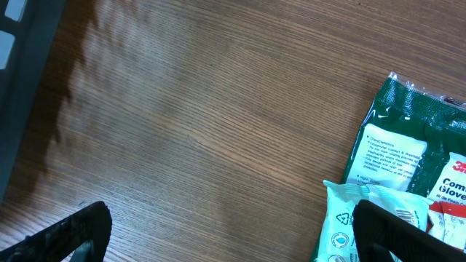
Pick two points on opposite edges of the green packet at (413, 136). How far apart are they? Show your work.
Physical size ≈ 9.4 cm
Edge pixels: (404, 190), (423, 87)
Size in pixels = √((423 − 404)² + (190 − 87)²) = 105 px
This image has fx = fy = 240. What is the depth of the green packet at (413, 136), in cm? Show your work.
Distance from the camera = focal length × physical size / size in pixels = 240 × 9.4 / 105 = 21.5 cm
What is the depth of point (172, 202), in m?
0.219
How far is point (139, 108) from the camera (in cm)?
21.9
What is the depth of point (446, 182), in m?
0.198
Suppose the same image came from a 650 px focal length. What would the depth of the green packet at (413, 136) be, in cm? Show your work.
Distance from the camera = focal length × physical size / size in pixels = 650 × 9.4 / 105 = 58.2 cm
